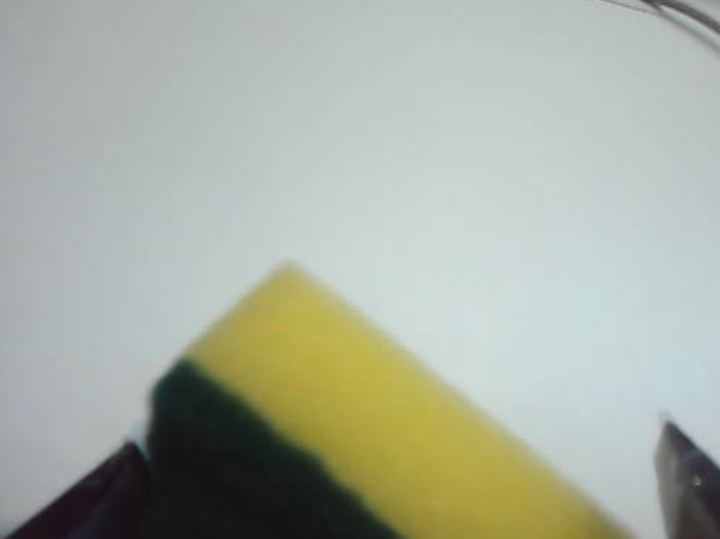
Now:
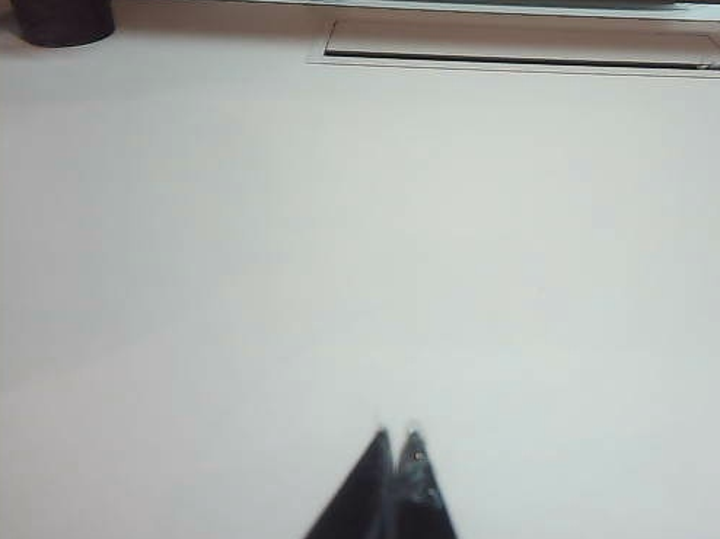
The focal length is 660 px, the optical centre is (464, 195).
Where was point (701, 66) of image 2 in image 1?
out of view
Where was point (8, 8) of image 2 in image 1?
out of view
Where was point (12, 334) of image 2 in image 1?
out of view
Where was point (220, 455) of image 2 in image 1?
out of view
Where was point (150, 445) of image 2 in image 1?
out of view
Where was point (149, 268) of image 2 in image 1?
out of view
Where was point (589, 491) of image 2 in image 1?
out of view
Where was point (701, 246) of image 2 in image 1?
[519, 325]
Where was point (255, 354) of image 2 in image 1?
out of view
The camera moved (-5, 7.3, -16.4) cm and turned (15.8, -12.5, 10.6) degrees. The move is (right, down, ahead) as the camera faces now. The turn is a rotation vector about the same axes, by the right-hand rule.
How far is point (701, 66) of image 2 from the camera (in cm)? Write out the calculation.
Match in image 1: out of view, so can't triangulate
Depth by eye ≈ 61.2 cm
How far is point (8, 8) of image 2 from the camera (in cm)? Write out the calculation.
Match in image 1: out of view, so can't triangulate
Depth by eye ≈ 64.9 cm
